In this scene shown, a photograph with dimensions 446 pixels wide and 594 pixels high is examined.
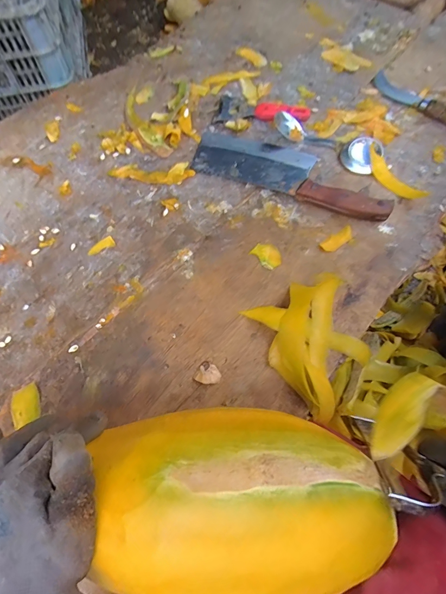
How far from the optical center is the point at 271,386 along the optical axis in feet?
1.219

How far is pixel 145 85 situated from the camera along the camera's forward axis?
21.67 inches

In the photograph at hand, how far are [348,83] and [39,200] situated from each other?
493mm

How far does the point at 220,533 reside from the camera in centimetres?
18.6

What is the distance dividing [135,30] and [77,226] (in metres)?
0.785

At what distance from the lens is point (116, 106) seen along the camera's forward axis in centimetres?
53.6

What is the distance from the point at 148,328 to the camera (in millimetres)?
398

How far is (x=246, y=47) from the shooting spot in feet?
1.883

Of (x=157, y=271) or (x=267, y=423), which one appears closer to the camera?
(x=267, y=423)

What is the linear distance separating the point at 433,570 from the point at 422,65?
631mm

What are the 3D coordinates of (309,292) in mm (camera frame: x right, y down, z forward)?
(103, -3, 402)

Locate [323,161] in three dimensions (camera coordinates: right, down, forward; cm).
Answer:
(14.4, -19.2, 50.1)

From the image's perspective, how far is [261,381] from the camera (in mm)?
374

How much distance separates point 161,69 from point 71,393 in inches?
20.79

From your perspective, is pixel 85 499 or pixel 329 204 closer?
pixel 85 499

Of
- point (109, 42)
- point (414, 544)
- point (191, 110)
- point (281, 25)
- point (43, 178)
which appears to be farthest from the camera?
point (109, 42)

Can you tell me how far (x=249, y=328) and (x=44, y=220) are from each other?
1.048 ft

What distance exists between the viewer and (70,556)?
0.185 metres

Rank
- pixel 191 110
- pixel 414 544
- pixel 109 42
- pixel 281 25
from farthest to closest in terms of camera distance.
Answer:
pixel 109 42 > pixel 281 25 > pixel 191 110 > pixel 414 544

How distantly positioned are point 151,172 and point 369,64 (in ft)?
1.238

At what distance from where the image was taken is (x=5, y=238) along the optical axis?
439 millimetres

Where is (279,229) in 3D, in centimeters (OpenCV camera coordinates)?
(7.6, -8.9, 46.1)

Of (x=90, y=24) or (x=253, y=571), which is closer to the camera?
(x=253, y=571)
